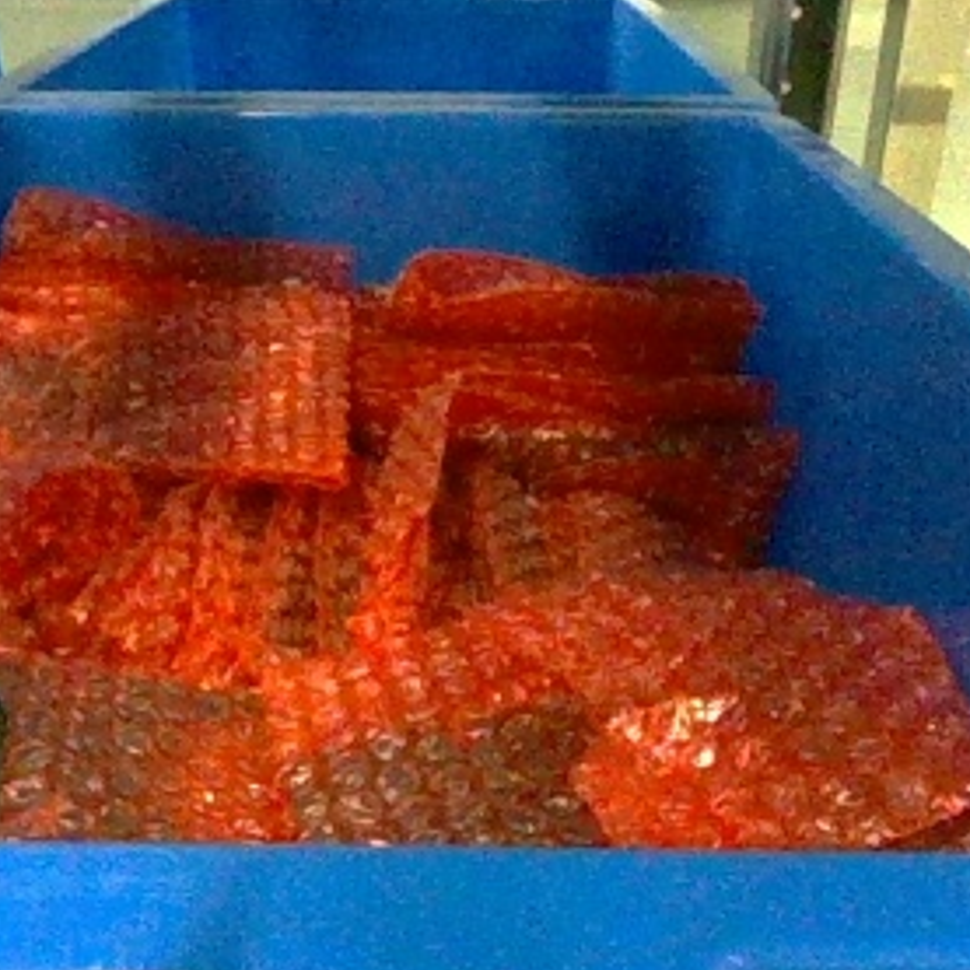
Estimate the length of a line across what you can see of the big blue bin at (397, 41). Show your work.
Physical size ~ 34.6 cm
Edges: (97, 37), (699, 47)
Size in pixels = sqrt((699 - 97)**2 + (47 - 37)**2) = 602 px
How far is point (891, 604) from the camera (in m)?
0.386
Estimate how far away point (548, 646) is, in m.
0.322
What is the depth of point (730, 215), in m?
0.584
